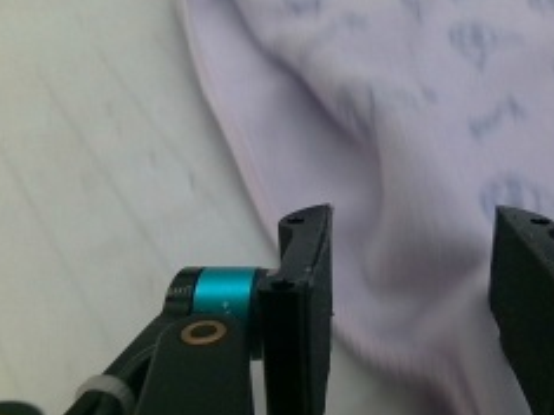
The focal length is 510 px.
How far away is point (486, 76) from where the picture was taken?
187 millimetres

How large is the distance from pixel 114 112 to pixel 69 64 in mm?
27

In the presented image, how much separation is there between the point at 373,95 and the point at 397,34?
45 millimetres

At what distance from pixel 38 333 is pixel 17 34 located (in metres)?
0.112

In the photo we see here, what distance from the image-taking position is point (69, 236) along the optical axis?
5.63 inches

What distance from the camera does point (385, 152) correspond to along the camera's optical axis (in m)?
0.157

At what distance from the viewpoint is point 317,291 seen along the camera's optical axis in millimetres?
79

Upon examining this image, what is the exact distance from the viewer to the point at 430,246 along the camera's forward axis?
132 millimetres

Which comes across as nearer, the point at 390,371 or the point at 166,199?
the point at 390,371

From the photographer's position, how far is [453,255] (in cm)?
13.0

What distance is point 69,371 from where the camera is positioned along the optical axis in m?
0.122

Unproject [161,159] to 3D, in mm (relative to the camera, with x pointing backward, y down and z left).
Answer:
(-160, -14, 33)

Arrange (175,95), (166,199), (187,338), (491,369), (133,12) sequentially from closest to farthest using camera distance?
(187,338)
(491,369)
(166,199)
(175,95)
(133,12)

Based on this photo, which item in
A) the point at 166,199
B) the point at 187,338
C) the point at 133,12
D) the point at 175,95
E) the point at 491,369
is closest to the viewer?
the point at 187,338

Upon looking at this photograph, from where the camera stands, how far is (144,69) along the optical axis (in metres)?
0.182

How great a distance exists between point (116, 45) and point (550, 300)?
0.165 metres

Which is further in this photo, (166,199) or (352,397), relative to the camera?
(166,199)

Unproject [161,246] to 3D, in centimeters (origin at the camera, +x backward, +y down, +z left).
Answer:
(-14.2, 1.0, 3.0)

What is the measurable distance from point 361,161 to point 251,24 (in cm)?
6.8

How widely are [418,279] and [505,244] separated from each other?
3.2 centimetres

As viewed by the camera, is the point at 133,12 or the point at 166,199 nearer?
the point at 166,199

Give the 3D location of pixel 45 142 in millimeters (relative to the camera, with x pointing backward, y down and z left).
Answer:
(-162, -19, 66)

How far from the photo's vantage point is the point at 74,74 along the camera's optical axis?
7.06 inches
